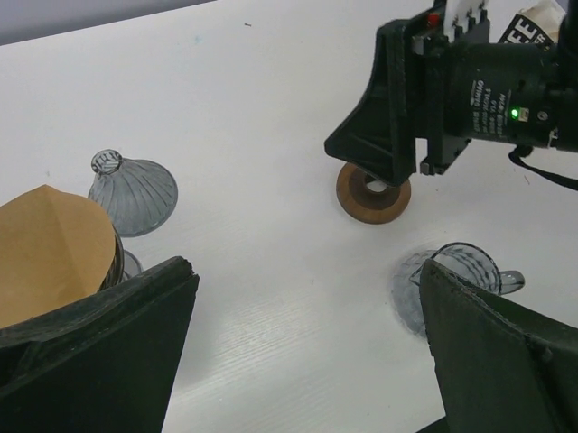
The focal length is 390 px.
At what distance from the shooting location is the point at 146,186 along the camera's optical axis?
483 mm

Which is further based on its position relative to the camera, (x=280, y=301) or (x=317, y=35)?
(x=317, y=35)

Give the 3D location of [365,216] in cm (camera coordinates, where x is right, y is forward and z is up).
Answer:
(9.8, 49.7, -0.1)

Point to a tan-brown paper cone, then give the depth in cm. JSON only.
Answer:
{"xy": [20, 257], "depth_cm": 27.1}

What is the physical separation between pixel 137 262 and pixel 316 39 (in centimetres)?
47.6

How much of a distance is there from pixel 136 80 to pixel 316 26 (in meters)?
0.30

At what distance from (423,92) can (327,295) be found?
0.29 meters

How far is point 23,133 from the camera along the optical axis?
1.787ft

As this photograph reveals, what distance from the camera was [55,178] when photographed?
51.9cm

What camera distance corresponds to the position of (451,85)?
220 millimetres

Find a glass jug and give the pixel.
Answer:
[462, 262]

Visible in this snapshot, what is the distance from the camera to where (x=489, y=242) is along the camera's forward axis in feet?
1.63

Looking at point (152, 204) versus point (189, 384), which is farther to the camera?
point (152, 204)

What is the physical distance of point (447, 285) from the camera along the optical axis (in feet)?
0.37

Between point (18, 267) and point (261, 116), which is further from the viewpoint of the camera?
point (261, 116)

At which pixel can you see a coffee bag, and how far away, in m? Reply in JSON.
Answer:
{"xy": [530, 23], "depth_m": 0.482}

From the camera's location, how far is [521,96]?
0.20m

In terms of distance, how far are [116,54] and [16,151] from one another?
7.83 inches

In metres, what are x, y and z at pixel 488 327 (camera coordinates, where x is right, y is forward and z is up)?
(0.044, 0.083, -0.024)

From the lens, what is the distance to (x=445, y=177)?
537 millimetres
